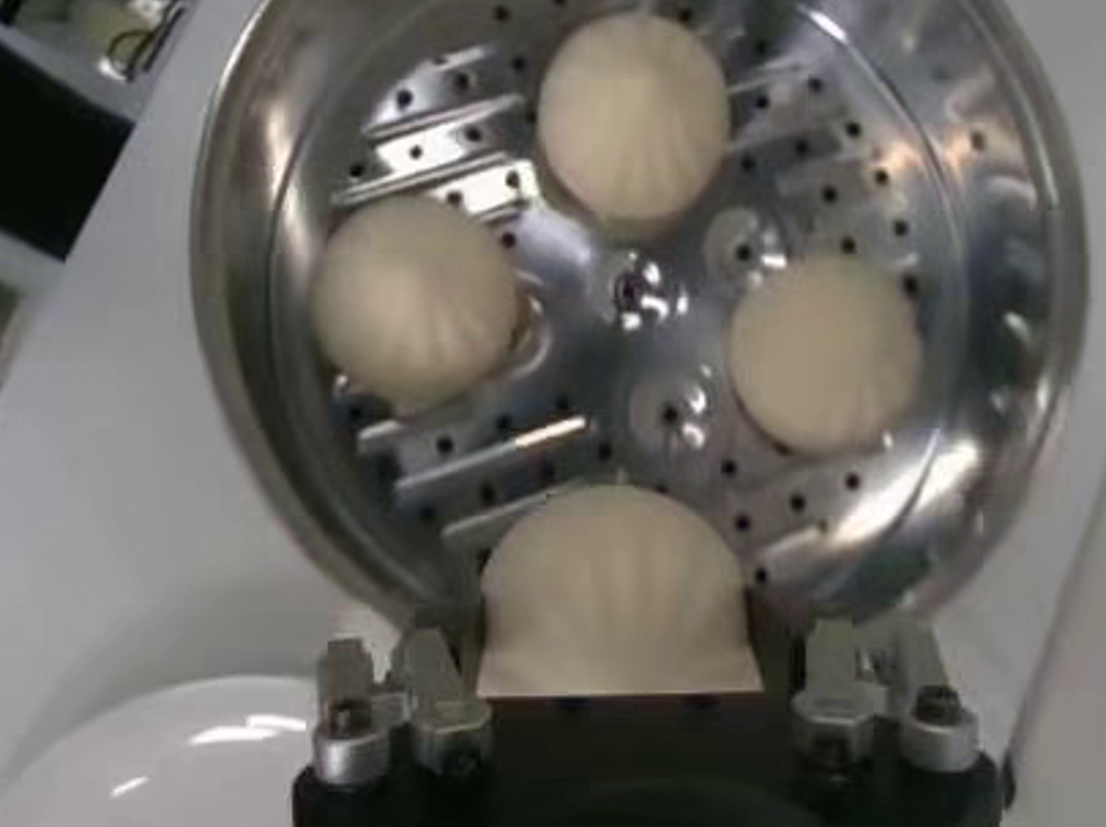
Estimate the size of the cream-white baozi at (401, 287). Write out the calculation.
Real size ≈ 7.5 cm
Edges: (340, 227), (487, 373)
Size in the image = √((487 − 340)² + (373 − 227)²) = 207 px
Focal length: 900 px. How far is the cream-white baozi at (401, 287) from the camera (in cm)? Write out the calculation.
Depth = focal length × real size / size in the image = 900 × 7.5 / 207 = 32.6 cm
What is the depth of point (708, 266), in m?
0.37
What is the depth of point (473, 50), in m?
0.36
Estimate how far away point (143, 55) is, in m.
1.08
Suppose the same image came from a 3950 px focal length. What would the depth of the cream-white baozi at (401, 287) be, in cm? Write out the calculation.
Depth = focal length × real size / size in the image = 3950 × 7.5 / 207 = 143.1 cm
